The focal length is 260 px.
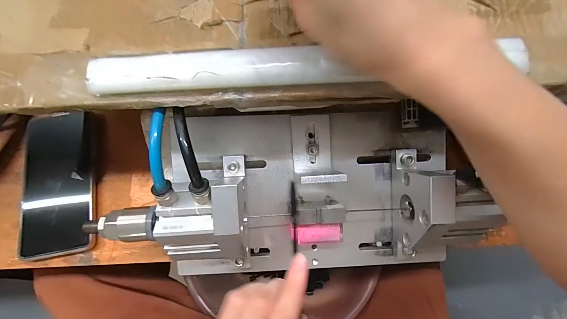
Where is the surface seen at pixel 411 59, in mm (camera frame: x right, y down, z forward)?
(59, -46, 120)

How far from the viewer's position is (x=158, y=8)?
7.87 inches

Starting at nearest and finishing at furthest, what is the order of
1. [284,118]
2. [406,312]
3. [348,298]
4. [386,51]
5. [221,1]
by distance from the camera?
[386,51] → [221,1] → [284,118] → [406,312] → [348,298]

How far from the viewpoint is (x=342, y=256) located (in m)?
0.268

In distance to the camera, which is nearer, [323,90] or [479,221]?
[323,90]

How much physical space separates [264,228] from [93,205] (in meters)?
0.196

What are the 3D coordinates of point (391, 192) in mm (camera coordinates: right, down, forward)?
(111, 33, 267)

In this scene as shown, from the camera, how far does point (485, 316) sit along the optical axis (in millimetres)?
714

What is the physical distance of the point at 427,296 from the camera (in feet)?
1.283

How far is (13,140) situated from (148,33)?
27.5 cm

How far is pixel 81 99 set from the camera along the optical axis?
0.181 metres

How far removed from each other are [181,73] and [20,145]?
297 millimetres

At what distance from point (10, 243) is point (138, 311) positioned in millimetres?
164

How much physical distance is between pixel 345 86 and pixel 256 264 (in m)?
0.189

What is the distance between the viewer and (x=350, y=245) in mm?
268

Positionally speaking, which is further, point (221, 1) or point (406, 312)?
point (406, 312)

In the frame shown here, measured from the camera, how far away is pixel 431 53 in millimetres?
117

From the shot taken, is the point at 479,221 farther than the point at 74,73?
Yes

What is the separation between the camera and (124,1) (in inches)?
7.87

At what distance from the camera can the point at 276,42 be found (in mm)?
193

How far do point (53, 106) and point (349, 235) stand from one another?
0.270 meters

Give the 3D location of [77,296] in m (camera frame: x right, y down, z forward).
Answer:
(-0.258, 0.172, 0.329)

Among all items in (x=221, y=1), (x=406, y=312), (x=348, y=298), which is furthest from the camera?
(x=348, y=298)
